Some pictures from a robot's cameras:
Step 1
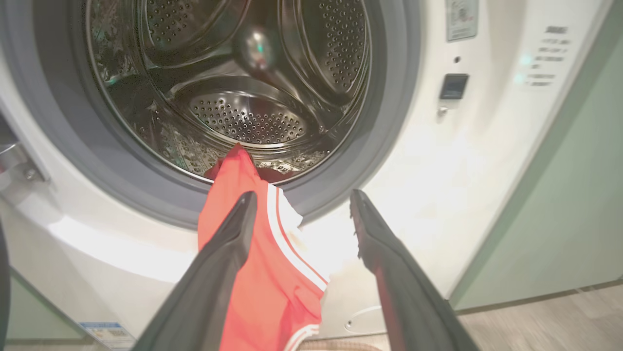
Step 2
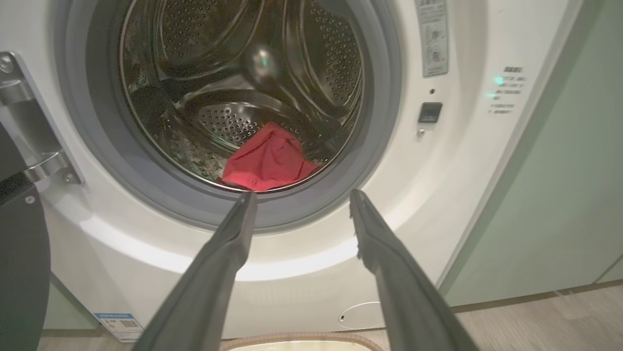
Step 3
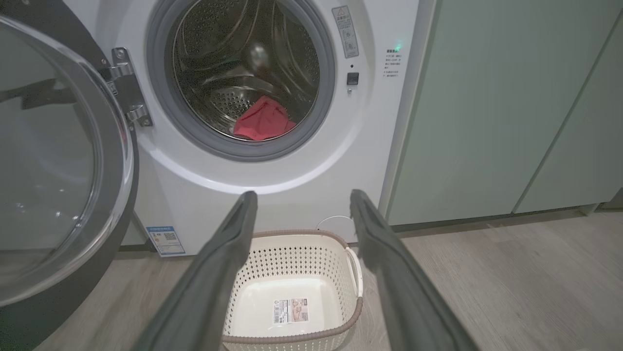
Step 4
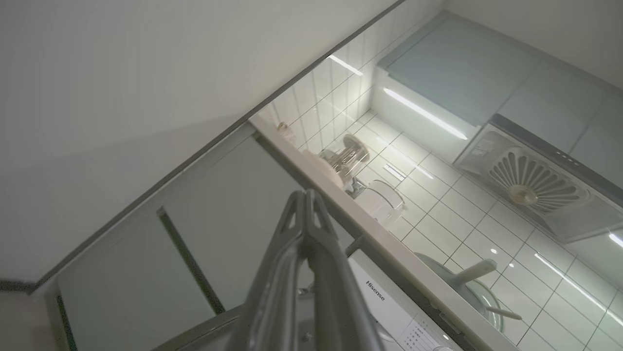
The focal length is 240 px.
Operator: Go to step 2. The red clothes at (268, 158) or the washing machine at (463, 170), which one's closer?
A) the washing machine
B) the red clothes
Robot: A) the washing machine
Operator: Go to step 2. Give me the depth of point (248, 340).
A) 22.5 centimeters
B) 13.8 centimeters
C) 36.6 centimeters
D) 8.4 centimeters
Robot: C) 36.6 centimeters
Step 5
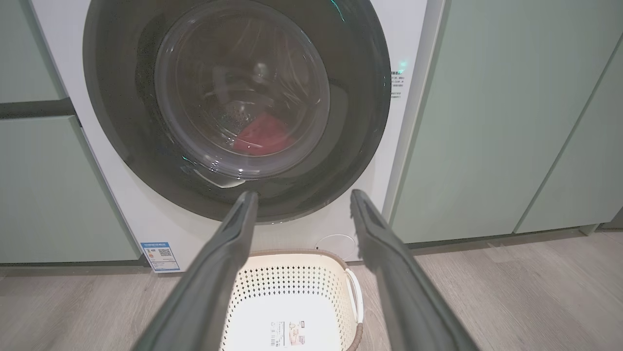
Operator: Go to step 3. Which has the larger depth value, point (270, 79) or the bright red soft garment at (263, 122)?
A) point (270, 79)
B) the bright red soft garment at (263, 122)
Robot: A) point (270, 79)
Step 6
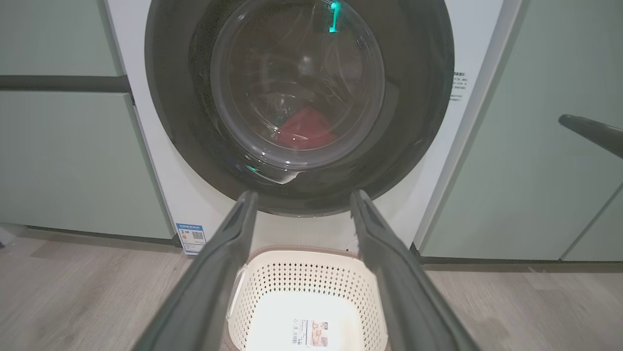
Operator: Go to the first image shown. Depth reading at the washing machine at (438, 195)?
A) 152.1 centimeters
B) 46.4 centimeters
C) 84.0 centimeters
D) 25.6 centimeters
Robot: D) 25.6 centimeters
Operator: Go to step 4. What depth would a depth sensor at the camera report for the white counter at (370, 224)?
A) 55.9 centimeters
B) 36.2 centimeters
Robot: A) 55.9 centimeters
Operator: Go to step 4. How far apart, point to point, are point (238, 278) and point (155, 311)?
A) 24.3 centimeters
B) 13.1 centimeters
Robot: A) 24.3 centimeters
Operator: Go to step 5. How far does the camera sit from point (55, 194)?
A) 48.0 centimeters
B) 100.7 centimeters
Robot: A) 48.0 centimeters
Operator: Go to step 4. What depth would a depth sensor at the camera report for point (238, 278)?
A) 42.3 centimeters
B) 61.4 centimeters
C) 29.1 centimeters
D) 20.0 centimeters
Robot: B) 61.4 centimeters
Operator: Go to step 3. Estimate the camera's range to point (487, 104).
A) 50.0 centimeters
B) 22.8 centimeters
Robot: A) 50.0 centimeters
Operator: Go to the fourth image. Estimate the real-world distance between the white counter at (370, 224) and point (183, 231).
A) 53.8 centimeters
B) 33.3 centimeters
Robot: A) 53.8 centimeters
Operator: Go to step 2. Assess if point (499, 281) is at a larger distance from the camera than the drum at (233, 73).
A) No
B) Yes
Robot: A) No
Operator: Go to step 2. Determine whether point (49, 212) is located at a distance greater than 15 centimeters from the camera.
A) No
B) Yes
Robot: B) Yes
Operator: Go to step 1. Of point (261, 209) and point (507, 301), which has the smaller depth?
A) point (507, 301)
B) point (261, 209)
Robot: B) point (261, 209)
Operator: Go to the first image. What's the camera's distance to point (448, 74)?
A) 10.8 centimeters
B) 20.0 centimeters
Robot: B) 20.0 centimeters
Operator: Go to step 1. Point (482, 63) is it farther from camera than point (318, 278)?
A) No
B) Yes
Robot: A) No
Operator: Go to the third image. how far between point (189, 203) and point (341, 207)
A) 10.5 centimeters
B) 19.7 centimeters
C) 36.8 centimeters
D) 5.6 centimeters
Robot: C) 36.8 centimeters
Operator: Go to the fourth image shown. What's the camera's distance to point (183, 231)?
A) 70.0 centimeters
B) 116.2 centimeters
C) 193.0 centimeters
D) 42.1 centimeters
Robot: A) 70.0 centimeters
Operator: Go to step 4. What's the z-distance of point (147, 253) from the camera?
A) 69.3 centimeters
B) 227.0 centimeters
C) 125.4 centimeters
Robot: A) 69.3 centimeters
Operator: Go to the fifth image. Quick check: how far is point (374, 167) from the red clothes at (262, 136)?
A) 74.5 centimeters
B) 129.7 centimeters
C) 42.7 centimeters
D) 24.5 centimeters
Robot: D) 24.5 centimeters
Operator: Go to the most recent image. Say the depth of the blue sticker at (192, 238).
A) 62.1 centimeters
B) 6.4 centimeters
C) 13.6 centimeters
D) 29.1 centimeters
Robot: A) 62.1 centimeters
